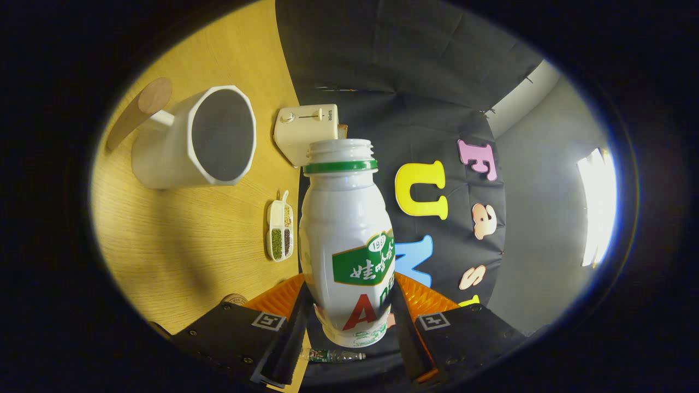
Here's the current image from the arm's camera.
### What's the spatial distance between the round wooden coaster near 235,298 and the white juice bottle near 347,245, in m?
about 0.315 m

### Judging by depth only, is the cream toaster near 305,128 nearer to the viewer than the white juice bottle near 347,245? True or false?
false

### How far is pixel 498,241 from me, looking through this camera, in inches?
about 37.3 in

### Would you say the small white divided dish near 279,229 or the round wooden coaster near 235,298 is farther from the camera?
the small white divided dish

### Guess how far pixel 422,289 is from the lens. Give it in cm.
about 10.2 cm

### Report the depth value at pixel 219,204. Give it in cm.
about 24.7 cm

